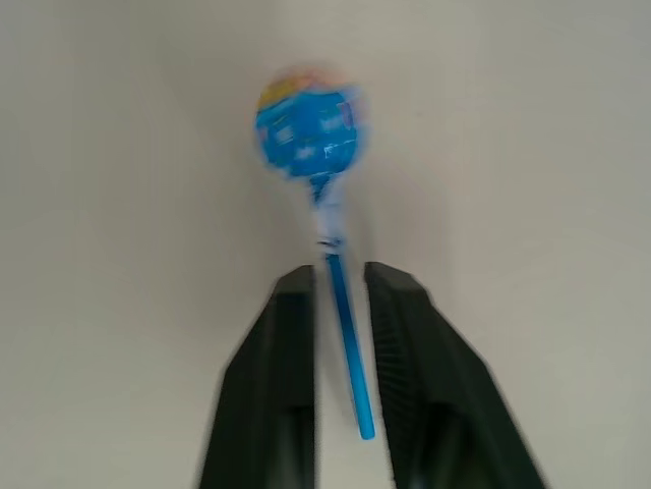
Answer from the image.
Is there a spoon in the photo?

No, there isn't

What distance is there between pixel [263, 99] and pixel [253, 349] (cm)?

Around 5.4 cm.

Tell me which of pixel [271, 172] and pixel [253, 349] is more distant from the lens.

Pixel [271, 172].

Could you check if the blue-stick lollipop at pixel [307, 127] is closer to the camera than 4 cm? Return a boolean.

False

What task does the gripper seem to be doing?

Picking up a lollipop

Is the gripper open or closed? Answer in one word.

Open

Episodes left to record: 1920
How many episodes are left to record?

1920 episodes

